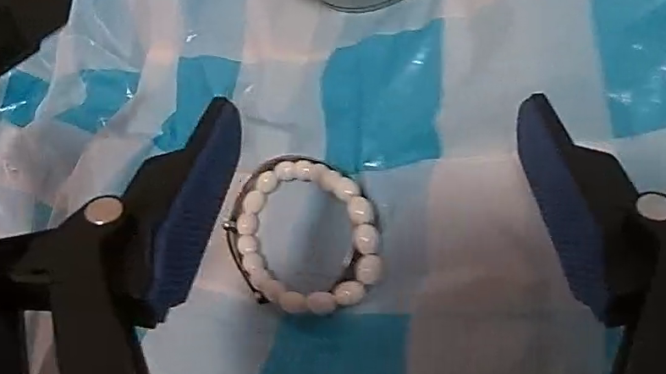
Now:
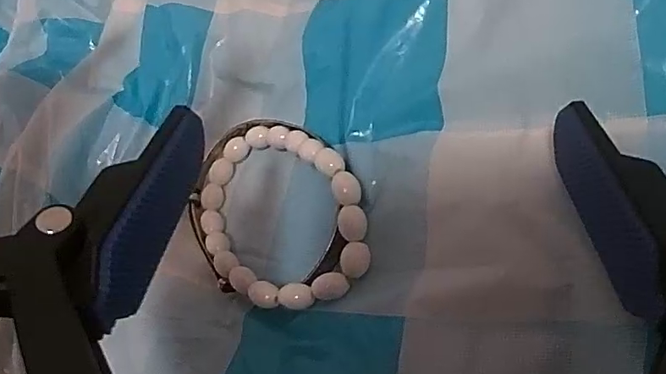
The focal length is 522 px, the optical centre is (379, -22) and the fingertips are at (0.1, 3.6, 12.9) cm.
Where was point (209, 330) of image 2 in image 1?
[247, 336]
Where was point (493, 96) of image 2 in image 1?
[482, 126]
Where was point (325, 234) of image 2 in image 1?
[344, 249]
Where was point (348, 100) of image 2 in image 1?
[361, 135]
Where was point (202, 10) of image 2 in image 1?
[230, 61]
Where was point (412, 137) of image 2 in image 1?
[416, 165]
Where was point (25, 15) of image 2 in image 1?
[64, 67]
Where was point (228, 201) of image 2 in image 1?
[261, 227]
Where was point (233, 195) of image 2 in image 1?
[265, 221]
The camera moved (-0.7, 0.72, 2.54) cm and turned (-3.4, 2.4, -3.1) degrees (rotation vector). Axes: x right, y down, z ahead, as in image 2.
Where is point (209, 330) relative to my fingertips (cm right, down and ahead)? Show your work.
Match in image 1: (247, 336)
Lens distortion: too large to triangulate
Estimated depth ≈ 12.3 cm
Right of the camera ≈ -5.1 cm
Down from the camera ≈ 10.5 cm
Offset = (right, down, depth) - fingertips = (-5.1, 10.5, 12.3) - (0.1, 3.6, 12.9) = (-5.2, 6.9, -0.6) cm
Would the fingertips close on that exact spot? no
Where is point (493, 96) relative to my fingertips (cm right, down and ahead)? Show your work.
Match in image 1: (482, 126)
Lens distortion: small
With the camera's turn undone = (482, 126) rotated by (3.4, -2.4, 3.1) degrees = (451, 97)
Shift in x = 451 - 493 = -42 px
Pixels from centre = 451 - 379 = 72 px
Depth = (focal length * move right - pixels from centre * move ahead) / shift = (522 * (-0.7) - 72 * 2.54) / (-42) = (-365.4 - 182.88) / (-42) = -548.28 / (-42) = 13.1 cm
Right of the camera = (x - centre x) * depth / focal length = (493 - 379) * 13.1 / 522 = 2.9 cm
Down from the camera = (y - centre y) * depth / focal length = (96 - (-22)) * 13.1 / 522 = 3.0 cm
Offset = (right, down, depth) - fingertips = (2.9, 3.0, 13.1) - (0.1, 3.6, 12.9) = (2.8, -0.6, 0.2) cm
Would the fingertips close on that exact spot? maybe
